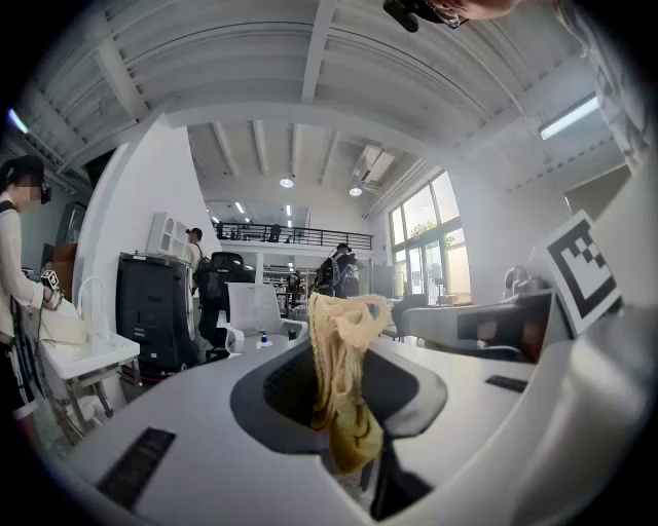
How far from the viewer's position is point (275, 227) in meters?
6.208

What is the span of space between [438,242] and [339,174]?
4485mm

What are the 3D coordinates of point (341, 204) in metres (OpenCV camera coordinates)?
(0.459, -2.616, 6.784)

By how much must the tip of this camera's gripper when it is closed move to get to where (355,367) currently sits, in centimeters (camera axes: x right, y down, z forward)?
(0.5, 0.5, -3.3)

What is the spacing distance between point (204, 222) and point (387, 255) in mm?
6083

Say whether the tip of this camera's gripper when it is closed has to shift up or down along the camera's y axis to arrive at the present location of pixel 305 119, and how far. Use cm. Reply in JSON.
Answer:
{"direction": "up", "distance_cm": 143.1}

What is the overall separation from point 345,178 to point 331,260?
16.959 ft

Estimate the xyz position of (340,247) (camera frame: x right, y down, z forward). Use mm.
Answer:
(149, -255, 2523)

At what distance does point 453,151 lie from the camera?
1.386m

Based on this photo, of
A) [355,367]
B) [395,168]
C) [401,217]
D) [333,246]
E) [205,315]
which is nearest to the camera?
[355,367]

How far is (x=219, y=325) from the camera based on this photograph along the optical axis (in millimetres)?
1137

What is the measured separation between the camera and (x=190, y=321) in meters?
1.177

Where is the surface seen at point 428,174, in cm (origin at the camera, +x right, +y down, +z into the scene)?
(290.6, -267.5, 388.3)

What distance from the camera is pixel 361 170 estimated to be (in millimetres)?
4844

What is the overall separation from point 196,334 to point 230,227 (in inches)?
217.77

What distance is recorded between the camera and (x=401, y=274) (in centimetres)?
560.8

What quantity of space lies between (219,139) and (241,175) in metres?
1.971

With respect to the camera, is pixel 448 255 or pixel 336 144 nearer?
pixel 448 255

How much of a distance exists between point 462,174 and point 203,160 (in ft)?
24.739

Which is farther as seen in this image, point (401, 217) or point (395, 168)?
point (401, 217)

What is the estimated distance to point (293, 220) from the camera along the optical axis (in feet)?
23.021

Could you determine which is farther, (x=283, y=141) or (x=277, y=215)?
(x=277, y=215)

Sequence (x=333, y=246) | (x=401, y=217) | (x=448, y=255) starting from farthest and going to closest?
(x=333, y=246) → (x=401, y=217) → (x=448, y=255)

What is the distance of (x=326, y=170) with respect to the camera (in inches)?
217.81

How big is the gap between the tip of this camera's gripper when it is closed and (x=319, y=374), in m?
0.035

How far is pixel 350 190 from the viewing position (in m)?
5.727

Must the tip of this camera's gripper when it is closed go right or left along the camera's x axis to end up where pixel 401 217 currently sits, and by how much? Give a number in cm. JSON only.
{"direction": "right", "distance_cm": 268.6}
